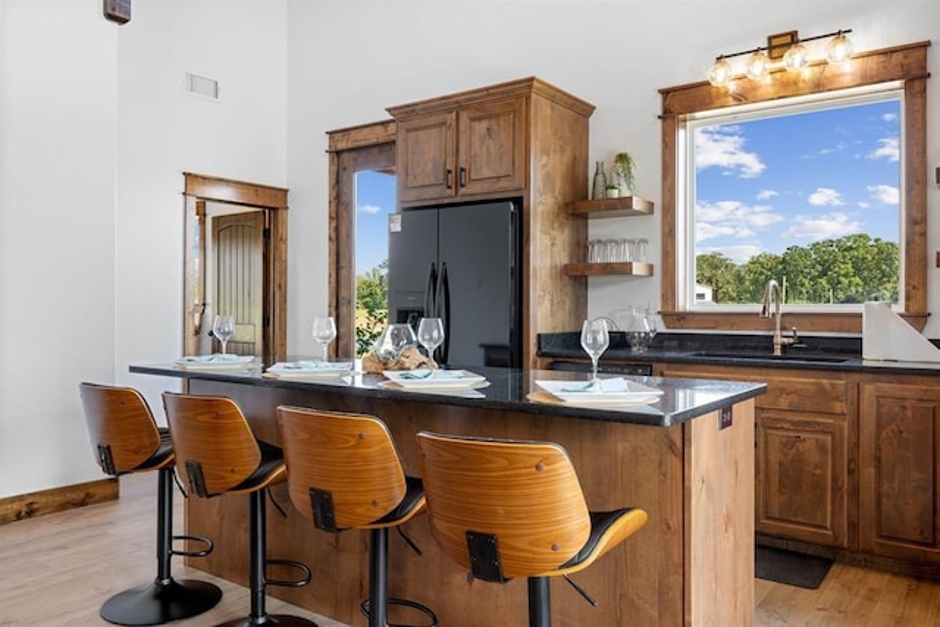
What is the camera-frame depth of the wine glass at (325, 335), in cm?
297.3
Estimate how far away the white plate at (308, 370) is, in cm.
274.0
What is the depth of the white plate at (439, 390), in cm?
218.4
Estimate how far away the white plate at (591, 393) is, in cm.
192.3
